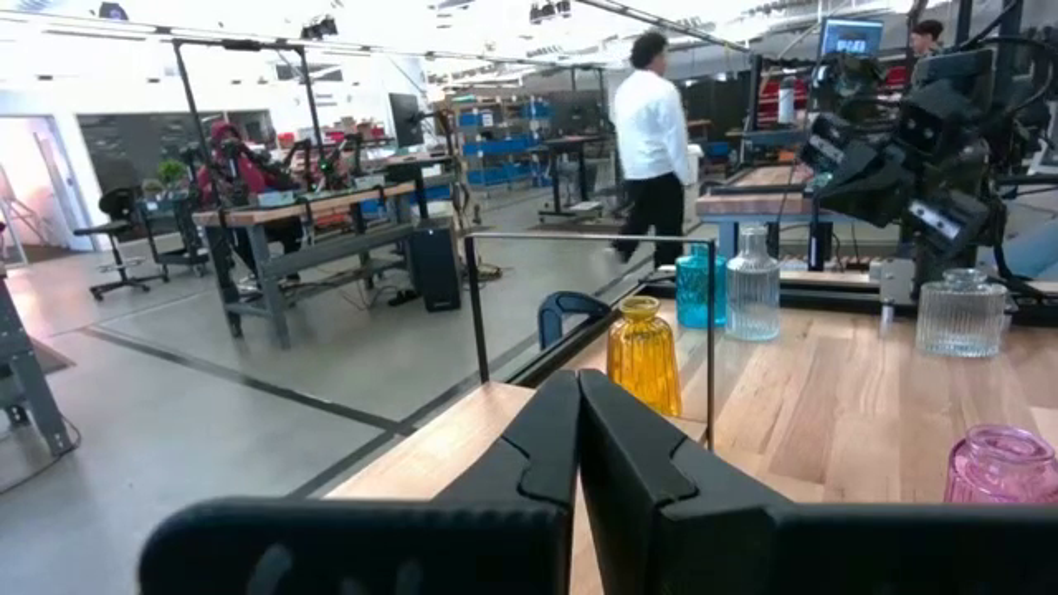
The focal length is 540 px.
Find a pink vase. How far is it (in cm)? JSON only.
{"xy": [1000, 461], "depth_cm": 26.5}
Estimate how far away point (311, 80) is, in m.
4.743
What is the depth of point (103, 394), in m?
2.934
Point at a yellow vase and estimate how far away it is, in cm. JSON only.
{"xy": [640, 349], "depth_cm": 44.4}
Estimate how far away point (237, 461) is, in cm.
215.3
